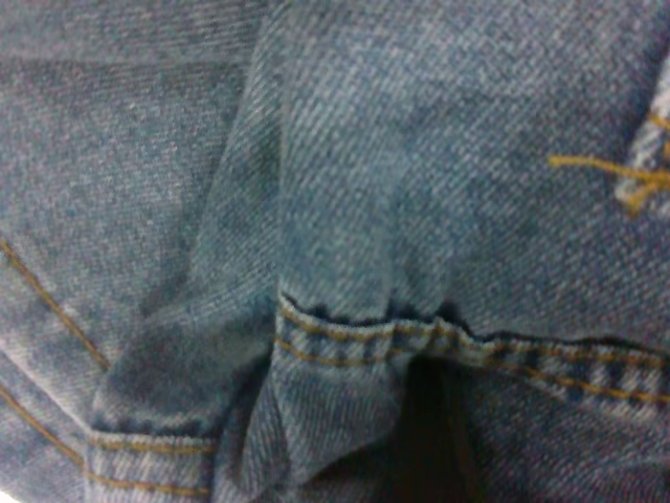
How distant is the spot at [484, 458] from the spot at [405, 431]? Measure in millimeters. About 14 mm.
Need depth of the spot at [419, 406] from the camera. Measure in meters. About 0.103 m.
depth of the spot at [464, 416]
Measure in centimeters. About 10.1 cm.
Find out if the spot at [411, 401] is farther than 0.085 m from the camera Yep.
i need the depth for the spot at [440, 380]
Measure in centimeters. About 10.5 cm.
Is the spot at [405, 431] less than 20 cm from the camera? Yep.
